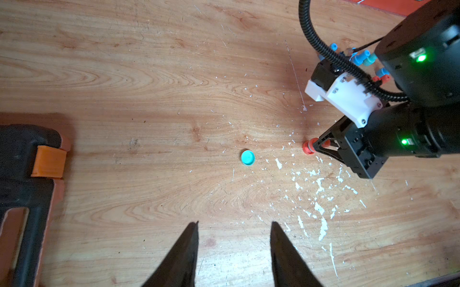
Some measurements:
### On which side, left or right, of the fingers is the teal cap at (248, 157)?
Right

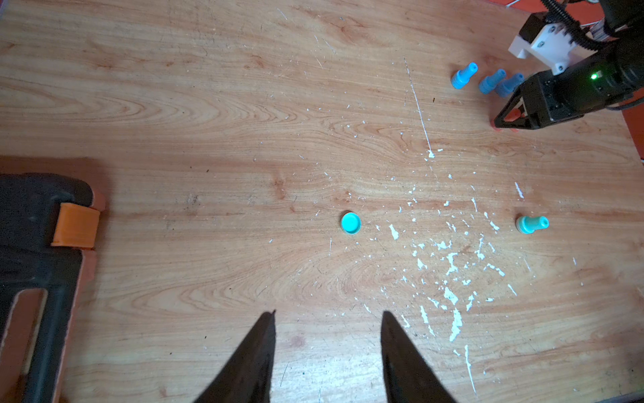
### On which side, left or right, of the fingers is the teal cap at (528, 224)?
Right

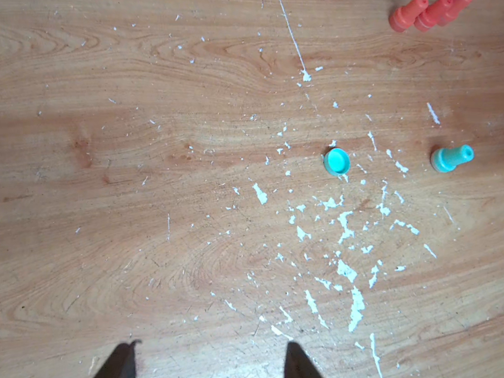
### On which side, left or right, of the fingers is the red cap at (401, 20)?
Right

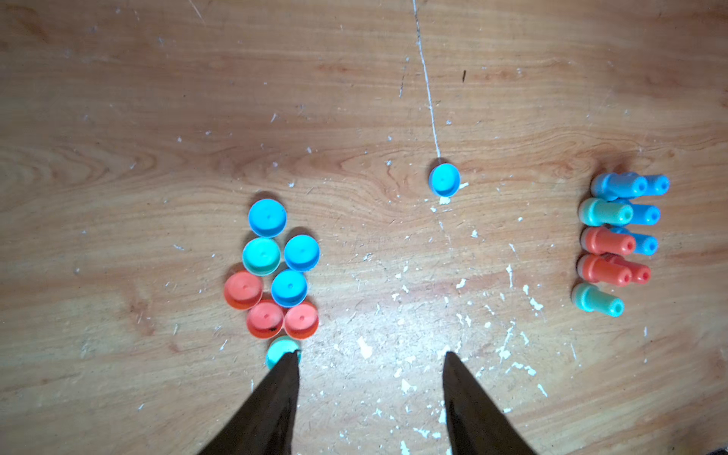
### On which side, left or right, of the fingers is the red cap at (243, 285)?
Left

